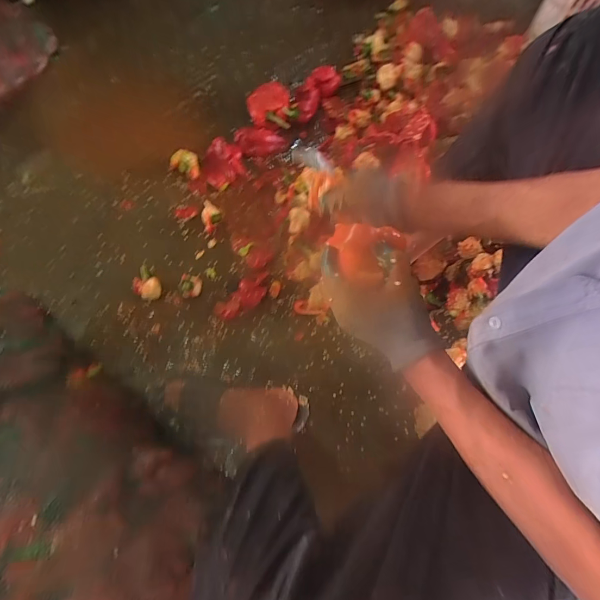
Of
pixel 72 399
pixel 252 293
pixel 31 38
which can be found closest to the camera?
pixel 72 399

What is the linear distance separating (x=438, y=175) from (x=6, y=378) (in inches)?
30.75

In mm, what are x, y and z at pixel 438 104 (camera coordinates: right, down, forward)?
(348, -492, 878)

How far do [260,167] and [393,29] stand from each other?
566mm

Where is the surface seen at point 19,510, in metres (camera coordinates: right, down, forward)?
(-0.395, 0.296, 0.493)

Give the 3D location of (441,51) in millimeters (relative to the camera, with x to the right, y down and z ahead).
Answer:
(370, -648, 914)

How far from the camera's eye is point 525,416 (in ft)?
1.091

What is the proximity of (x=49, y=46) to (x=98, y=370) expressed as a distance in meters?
0.936

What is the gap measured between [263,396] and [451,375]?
14.01 inches

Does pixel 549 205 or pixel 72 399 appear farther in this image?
pixel 72 399

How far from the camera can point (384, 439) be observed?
0.681 meters

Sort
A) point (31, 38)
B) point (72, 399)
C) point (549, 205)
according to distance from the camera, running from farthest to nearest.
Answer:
point (31, 38), point (72, 399), point (549, 205)

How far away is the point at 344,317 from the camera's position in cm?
40.9

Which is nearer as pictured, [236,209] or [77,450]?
[77,450]

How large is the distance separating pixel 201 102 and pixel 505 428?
100.6 centimetres

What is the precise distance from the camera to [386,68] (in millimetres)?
912

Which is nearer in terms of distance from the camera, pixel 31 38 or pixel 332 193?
pixel 332 193

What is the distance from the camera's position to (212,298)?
76.6 centimetres

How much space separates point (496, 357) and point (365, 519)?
195 millimetres

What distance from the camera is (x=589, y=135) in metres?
0.417

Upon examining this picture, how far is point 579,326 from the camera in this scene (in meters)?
0.286

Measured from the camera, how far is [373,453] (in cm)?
67.1

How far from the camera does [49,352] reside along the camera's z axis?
654 mm
